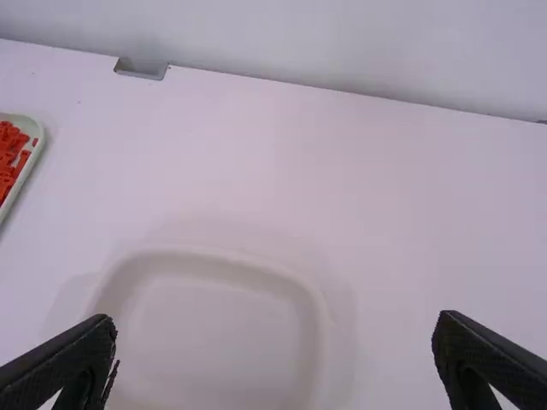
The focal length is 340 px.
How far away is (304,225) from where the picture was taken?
0.353 meters

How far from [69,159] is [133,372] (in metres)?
0.234

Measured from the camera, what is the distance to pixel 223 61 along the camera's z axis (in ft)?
1.490

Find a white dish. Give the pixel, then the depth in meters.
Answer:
(214,260), 0.296 meters

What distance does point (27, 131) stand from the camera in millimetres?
367

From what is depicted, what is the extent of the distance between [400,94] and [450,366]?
453 millimetres

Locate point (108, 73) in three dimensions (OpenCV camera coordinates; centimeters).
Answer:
(-21.3, -17.5, 42.7)

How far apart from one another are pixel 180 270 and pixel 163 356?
0.240 ft

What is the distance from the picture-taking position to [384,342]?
30.5 cm

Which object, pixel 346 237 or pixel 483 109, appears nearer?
pixel 346 237

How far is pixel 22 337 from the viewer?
10.92 inches

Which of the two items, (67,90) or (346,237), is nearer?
(346,237)

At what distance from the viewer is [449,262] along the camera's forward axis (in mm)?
350

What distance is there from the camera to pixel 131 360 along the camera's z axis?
276mm

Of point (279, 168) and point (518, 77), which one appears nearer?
point (279, 168)

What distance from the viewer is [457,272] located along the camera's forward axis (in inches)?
13.60

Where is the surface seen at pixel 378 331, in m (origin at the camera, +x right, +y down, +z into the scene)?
(0.096, 0.114, 0.309)

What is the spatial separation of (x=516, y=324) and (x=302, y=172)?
0.264 m
